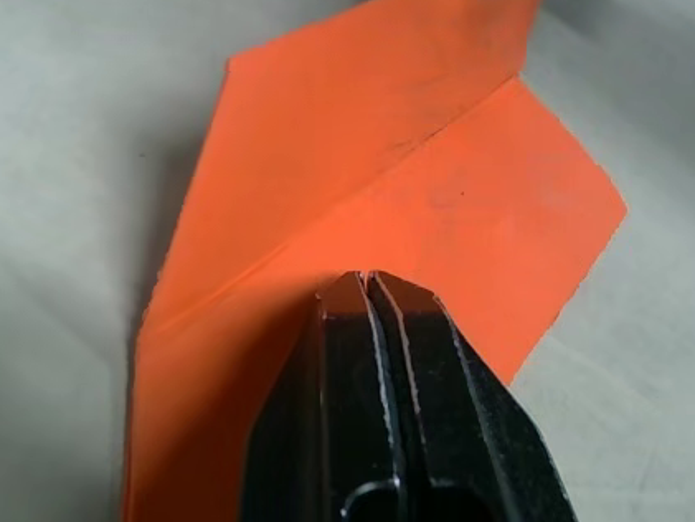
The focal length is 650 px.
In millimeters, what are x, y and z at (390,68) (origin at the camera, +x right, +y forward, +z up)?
(8, 123, 36)

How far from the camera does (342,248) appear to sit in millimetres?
104

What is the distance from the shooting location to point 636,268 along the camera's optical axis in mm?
137

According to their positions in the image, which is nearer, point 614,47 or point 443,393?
point 443,393

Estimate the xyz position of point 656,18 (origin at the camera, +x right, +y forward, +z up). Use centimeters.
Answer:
(9.6, 20.5, 7.5)

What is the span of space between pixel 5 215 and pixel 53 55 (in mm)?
32

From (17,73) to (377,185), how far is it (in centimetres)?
6.2

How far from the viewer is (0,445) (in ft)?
0.251

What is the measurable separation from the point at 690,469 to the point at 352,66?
9.2 centimetres

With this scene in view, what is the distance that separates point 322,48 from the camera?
0.112m

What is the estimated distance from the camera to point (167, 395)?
80 millimetres

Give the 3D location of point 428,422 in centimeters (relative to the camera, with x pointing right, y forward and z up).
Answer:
(0.8, 6.4, -1.6)

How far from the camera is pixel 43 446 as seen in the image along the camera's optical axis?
0.079 metres

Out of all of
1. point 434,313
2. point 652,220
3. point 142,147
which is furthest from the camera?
point 652,220

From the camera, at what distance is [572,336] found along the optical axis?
0.123 meters

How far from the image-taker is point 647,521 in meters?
0.106

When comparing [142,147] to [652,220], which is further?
[652,220]

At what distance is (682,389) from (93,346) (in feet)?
0.342

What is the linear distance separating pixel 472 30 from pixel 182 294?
8.8 centimetres

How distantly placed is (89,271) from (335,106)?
0.167 ft

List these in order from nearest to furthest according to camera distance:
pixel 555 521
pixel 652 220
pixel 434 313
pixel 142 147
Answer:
pixel 555 521 < pixel 434 313 < pixel 142 147 < pixel 652 220

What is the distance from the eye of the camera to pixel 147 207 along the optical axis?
0.100 meters
